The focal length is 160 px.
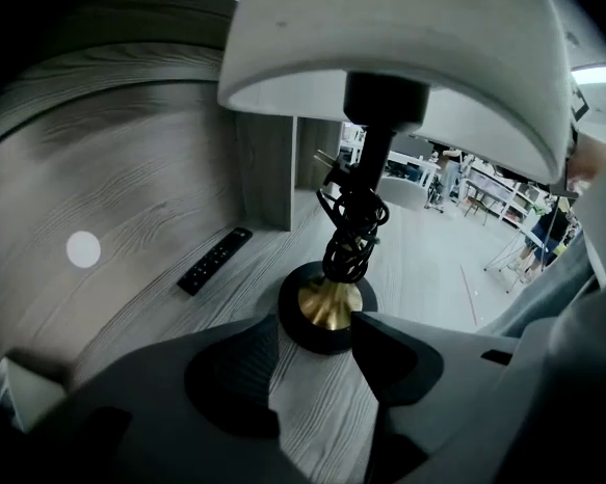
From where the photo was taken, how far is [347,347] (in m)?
0.166

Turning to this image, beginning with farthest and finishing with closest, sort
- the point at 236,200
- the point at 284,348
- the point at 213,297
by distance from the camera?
the point at 236,200 > the point at 213,297 > the point at 284,348

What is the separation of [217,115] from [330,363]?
41.9cm

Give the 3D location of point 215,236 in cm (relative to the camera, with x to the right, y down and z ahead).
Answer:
(-18.9, -1.2, 31.7)

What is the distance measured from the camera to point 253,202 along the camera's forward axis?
0.349 metres

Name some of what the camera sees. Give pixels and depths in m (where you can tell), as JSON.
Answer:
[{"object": "black remote", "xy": [215, 261], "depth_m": 0.266}, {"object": "wood-grain table", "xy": [131, 194]}]

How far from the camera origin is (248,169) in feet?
0.994

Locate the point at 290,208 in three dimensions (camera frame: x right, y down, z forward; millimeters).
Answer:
(-25, -67, 307)

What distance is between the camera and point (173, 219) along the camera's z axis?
22.7cm

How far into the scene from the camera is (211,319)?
0.196 meters

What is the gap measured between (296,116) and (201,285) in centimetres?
31.0

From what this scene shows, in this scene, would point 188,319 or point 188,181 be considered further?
point 188,181

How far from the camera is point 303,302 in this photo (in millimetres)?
207

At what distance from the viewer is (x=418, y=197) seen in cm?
55.3

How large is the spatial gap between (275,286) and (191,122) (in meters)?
0.301

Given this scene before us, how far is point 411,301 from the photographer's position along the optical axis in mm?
224

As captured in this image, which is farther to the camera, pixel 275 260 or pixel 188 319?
pixel 275 260

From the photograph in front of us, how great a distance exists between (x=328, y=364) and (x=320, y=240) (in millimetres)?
233
